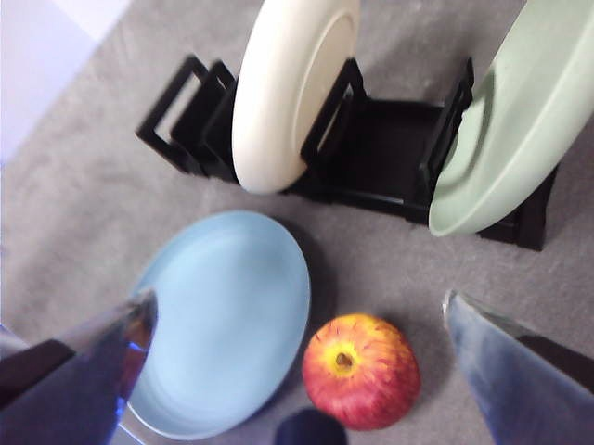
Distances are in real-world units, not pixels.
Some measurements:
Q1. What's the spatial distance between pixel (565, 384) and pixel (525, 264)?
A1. About 0.24 metres

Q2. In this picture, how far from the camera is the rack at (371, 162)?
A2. About 0.39 metres

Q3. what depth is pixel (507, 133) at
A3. About 0.29 metres

